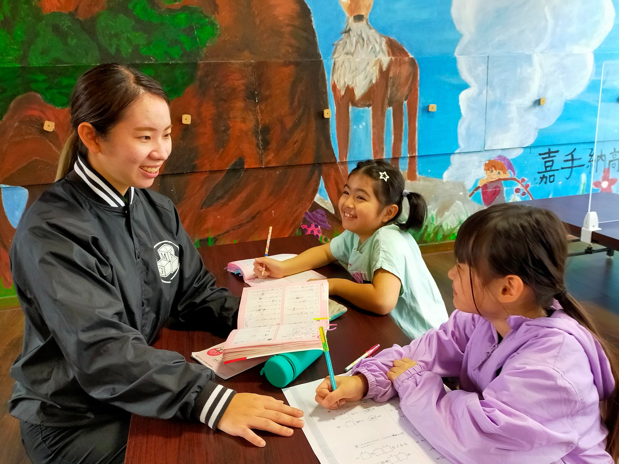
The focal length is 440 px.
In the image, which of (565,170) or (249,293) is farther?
(565,170)

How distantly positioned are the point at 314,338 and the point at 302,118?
228 cm

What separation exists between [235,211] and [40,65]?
1.42m

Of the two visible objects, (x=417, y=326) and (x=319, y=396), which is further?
(x=417, y=326)

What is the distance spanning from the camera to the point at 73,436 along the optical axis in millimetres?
989

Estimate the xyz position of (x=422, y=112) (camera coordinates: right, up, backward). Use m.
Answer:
(0.84, 0.88, -3.28)

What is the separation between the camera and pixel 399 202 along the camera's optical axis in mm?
1695

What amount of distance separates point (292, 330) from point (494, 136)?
3078 mm

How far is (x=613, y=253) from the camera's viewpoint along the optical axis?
3568 millimetres

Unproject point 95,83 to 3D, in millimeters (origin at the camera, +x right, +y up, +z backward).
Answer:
(-484, 334, -1003)

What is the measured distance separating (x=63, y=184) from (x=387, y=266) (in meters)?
0.91

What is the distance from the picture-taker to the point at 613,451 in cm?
84

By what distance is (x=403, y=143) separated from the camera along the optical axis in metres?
3.29

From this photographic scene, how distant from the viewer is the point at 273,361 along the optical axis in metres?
0.94

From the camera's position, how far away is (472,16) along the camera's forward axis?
10.7 feet

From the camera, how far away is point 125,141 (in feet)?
3.34

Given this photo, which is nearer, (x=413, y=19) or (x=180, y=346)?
(x=180, y=346)

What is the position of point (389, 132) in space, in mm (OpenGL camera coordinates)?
(580, 727, -3238)

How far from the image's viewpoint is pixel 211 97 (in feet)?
9.25

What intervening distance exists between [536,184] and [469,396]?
3.51m

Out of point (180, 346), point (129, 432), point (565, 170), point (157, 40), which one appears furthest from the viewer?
point (565, 170)

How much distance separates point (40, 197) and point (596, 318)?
2850mm

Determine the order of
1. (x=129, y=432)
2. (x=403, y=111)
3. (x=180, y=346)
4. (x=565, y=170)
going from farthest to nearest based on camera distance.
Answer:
(x=565, y=170) → (x=403, y=111) → (x=180, y=346) → (x=129, y=432)
